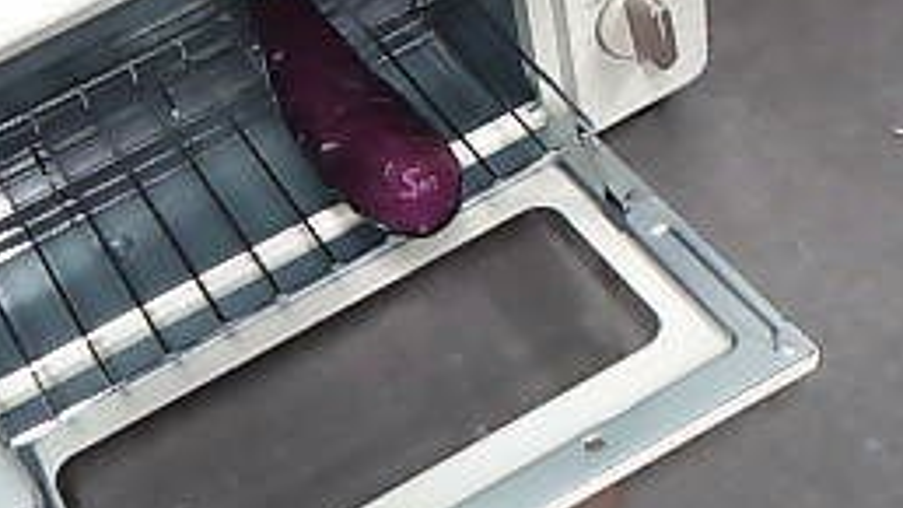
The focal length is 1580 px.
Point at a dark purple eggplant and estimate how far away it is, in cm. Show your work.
Location: (372, 148)
Endpoints: (300, 142), (372, 75)
Apparent size = √((372 − 300)² + (142 − 75)²) = 98 px
Actual size ≈ 3.7 cm
Depth = focal length × actual size ÷ apparent size = 1580 × 3.7 ÷ 98 = 59.7 cm
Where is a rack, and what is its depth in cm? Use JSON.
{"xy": [99, 229], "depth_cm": 68.3}
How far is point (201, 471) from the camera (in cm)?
63.6
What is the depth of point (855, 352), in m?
0.606
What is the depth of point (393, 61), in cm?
70.5
